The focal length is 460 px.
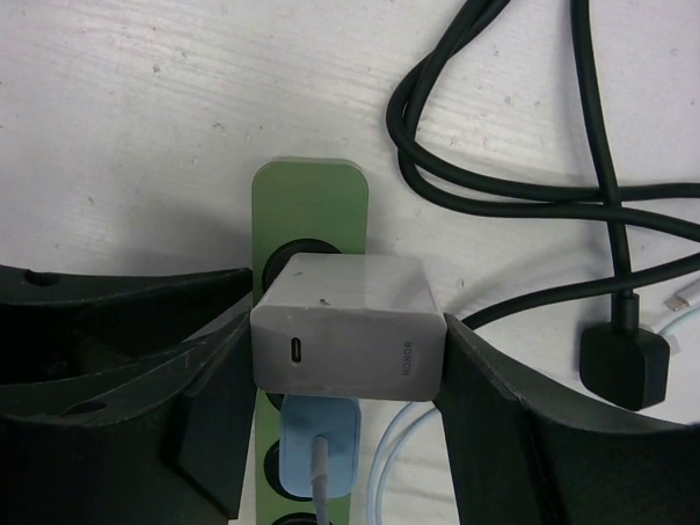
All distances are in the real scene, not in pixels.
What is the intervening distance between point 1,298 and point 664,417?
11.93 inches

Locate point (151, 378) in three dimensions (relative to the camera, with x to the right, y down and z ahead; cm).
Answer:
(-4.0, 2.3, 9.0)

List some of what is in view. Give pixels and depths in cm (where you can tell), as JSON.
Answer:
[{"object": "black cord", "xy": [494, 182]}, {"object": "blue plug", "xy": [318, 434], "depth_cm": 15.4}, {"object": "grey plug", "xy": [347, 327], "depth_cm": 12.6}, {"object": "socket", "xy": [308, 199], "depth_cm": 17.7}]

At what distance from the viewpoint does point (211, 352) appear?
106mm

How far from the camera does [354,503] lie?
249 millimetres

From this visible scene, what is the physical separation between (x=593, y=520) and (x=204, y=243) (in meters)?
0.18

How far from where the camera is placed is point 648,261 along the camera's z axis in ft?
0.72

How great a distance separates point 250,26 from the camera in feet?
0.61

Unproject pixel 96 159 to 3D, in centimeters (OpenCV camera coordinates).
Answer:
(-10.9, -4.4, 19.6)

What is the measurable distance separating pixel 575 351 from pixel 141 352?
0.668ft

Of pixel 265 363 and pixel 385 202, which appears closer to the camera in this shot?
pixel 265 363

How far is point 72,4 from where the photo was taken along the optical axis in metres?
0.18

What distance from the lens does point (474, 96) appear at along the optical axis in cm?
19.7

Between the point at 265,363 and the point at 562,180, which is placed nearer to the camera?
the point at 265,363

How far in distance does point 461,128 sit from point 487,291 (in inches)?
3.06

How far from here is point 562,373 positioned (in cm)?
23.4

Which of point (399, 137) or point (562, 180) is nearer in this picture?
point (399, 137)

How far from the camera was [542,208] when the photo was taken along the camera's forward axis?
196 mm
